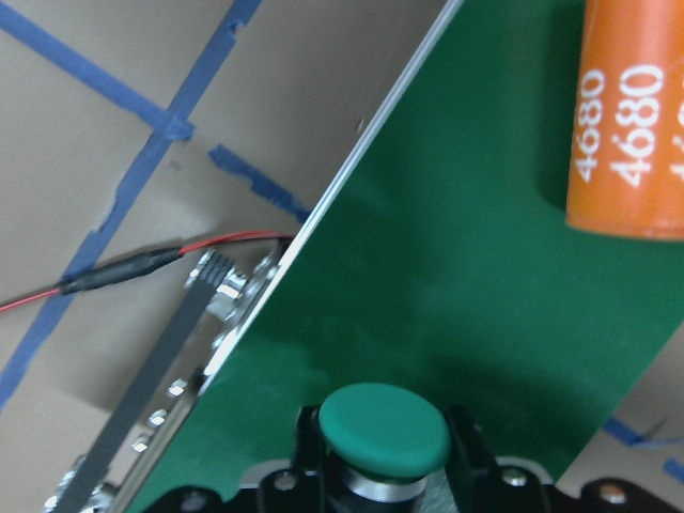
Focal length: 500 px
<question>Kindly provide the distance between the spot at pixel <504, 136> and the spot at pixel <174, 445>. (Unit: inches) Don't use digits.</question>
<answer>seven inches</answer>
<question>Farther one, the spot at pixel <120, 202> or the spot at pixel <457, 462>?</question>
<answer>the spot at pixel <120, 202></answer>
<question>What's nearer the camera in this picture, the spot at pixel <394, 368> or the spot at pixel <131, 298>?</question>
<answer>the spot at pixel <394, 368></answer>
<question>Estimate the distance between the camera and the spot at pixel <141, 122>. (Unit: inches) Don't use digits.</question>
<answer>nine inches</answer>
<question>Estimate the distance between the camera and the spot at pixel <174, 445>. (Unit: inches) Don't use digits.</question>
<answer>seven inches</answer>
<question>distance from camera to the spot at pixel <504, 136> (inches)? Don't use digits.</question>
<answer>seven inches</answer>
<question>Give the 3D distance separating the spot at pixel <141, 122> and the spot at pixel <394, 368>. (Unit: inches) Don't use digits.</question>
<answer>six inches</answer>
